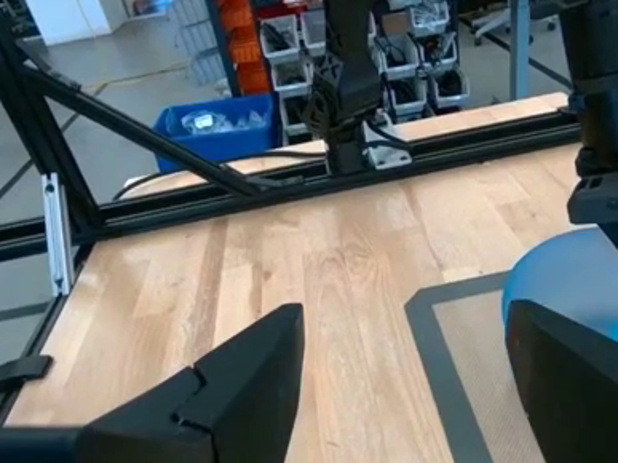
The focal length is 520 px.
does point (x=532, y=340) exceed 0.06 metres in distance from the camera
yes

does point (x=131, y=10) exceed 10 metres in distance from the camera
no

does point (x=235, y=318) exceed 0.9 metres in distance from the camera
no

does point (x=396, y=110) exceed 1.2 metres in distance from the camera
yes

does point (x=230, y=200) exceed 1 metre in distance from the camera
no

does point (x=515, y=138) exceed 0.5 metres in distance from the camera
yes

